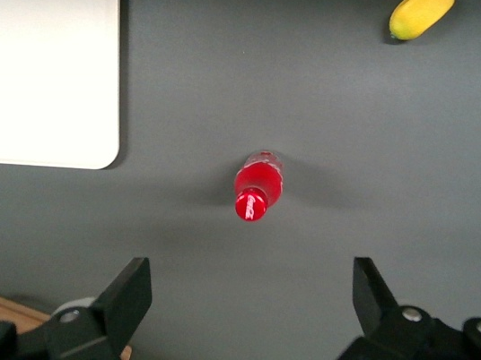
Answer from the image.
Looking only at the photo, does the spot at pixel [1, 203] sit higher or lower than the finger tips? higher
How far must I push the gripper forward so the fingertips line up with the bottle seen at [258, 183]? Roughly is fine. 0.18 metres
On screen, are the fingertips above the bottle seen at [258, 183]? no
